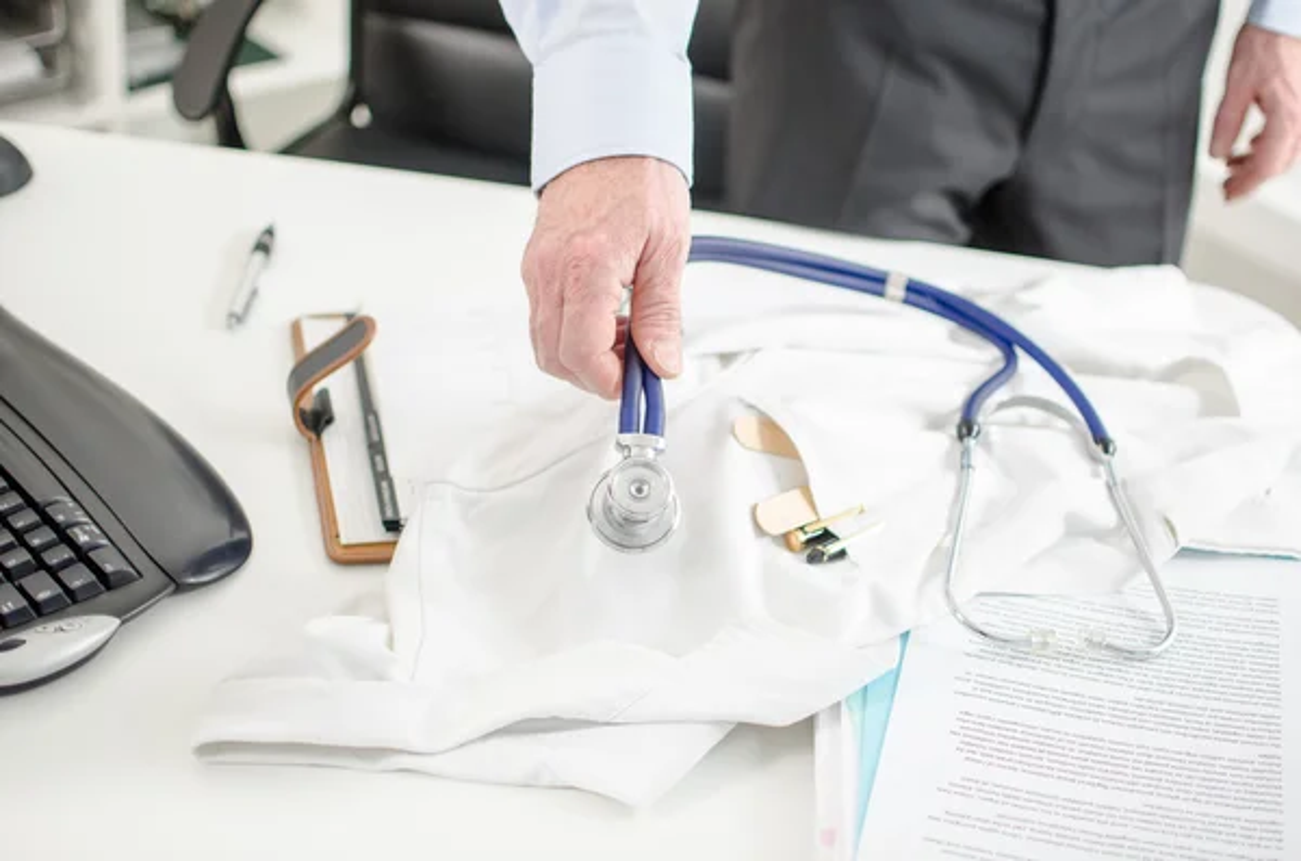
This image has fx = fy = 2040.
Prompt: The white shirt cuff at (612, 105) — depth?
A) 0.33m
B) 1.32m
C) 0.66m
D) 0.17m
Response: B

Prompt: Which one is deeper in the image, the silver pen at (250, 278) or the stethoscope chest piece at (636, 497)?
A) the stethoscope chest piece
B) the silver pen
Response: B

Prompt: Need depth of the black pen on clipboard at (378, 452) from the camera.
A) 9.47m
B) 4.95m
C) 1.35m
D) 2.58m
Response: C

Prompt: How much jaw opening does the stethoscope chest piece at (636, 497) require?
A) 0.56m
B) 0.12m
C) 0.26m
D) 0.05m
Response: D

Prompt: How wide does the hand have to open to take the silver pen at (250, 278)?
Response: 0.01m

